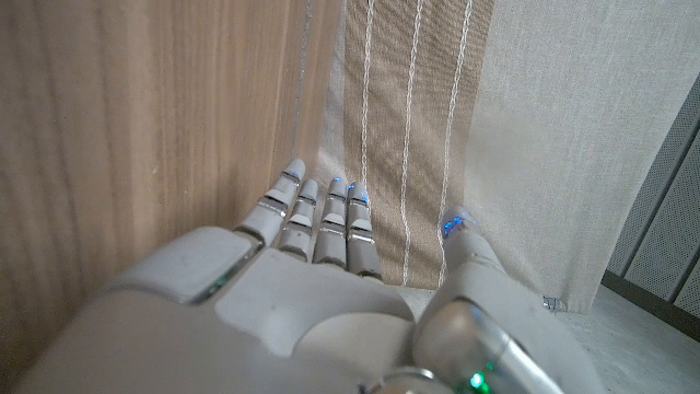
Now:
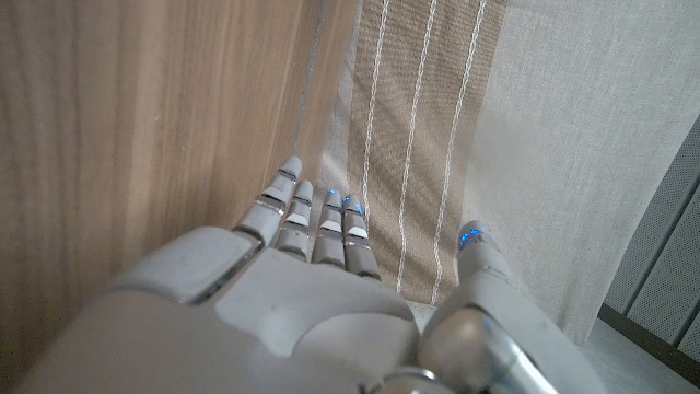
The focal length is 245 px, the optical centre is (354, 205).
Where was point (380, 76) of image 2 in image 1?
[371, 64]
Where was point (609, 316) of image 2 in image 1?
[609, 280]
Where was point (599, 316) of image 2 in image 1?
[601, 283]
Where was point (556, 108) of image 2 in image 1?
[553, 83]
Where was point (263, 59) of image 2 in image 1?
[256, 73]
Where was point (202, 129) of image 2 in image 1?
[202, 163]
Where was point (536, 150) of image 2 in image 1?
[535, 128]
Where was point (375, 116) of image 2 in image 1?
[369, 107]
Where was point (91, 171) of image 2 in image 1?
[92, 243]
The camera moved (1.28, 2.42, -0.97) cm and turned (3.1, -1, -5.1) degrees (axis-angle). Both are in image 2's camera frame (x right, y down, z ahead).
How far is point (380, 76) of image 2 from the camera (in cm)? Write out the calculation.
In image 1: (371, 64)
Lens distortion: small, but non-square pixels can throw off triangulation
Estimated depth ≈ 59.2 cm
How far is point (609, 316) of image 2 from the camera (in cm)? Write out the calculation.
In image 1: (609, 280)
Lens distortion: small, but non-square pixels can throw off triangulation
Estimated depth ≈ 122.2 cm
